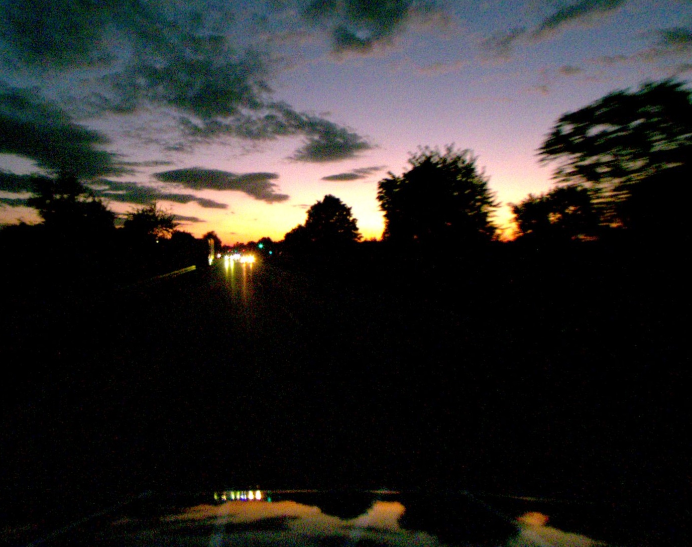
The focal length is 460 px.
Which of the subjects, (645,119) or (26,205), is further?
(26,205)

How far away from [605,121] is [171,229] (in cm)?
6185

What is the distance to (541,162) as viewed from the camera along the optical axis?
3230 centimetres

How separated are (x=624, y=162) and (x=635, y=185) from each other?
2.35 m

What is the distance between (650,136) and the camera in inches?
1119

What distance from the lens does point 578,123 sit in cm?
3056

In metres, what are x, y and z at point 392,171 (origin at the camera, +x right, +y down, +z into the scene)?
(4.17, -11.50, 53.84)

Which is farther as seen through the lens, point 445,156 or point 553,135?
point 445,156

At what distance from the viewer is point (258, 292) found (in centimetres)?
1897

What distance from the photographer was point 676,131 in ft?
87.1

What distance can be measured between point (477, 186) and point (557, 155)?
47.4 ft

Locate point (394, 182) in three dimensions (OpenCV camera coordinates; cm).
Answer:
(445, -1041, 5451)

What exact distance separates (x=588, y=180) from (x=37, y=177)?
168ft

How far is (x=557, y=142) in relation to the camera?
2938 centimetres

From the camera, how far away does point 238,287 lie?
2162 cm

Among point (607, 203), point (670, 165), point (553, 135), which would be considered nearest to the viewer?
point (670, 165)

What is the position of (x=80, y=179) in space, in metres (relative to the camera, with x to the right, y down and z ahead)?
(-32.06, -11.38, 48.39)

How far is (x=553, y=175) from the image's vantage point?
33.3m

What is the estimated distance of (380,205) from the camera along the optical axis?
177ft

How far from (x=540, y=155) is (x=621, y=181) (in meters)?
4.70

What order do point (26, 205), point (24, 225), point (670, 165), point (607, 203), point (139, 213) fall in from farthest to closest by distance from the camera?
point (139, 213)
point (26, 205)
point (24, 225)
point (607, 203)
point (670, 165)

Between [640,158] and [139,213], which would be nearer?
[640,158]

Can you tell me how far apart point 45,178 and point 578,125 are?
50.3 metres
